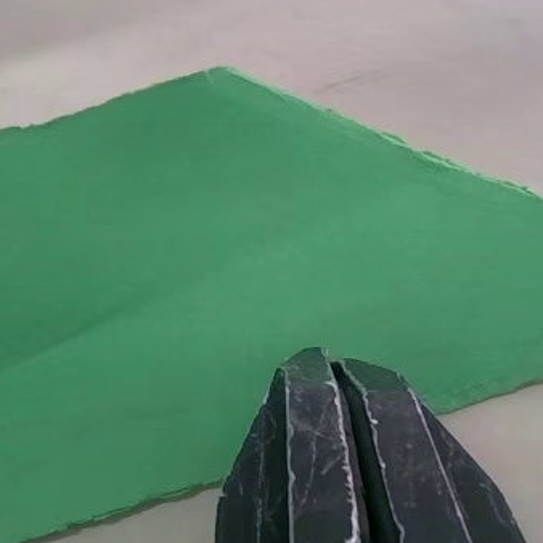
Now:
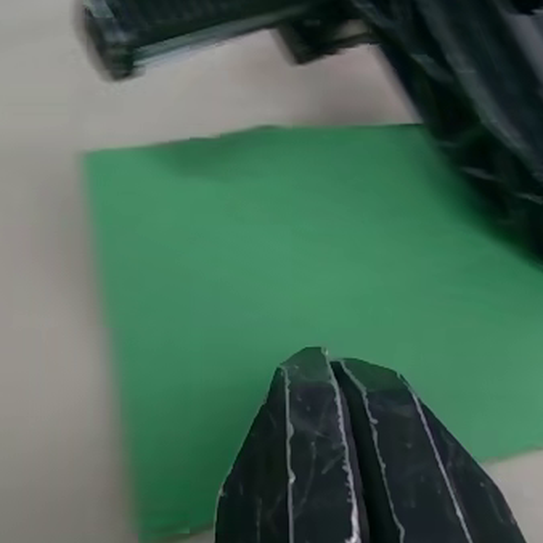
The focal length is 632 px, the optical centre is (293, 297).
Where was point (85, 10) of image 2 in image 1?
moved
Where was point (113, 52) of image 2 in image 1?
moved
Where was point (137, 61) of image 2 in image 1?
moved
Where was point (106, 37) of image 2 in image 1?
moved
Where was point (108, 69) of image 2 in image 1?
moved
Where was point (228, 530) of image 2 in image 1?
on the gripper
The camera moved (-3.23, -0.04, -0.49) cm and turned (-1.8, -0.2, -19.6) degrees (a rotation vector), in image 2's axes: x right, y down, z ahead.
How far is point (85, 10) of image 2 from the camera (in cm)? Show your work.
Match in image 1: it moved, so can't triangulate
Depth by eye ≈ 10.6 cm
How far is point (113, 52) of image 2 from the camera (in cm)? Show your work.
Match in image 1: it moved, so can't triangulate
Depth by eye ≈ 10.6 cm
